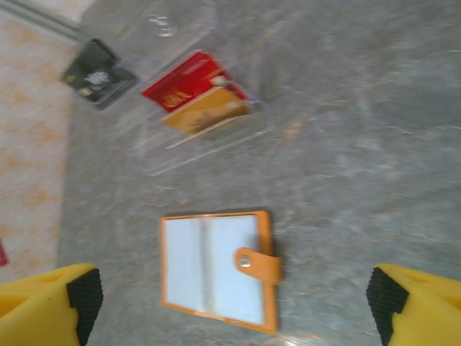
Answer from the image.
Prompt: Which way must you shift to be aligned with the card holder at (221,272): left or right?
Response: left

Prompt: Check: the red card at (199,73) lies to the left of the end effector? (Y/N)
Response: Y

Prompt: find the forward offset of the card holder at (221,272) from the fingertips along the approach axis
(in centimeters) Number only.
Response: 13.4

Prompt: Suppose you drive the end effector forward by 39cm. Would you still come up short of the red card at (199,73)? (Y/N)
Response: N

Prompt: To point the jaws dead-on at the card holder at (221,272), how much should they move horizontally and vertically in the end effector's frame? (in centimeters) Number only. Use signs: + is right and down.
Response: [-1.2, 13.6]

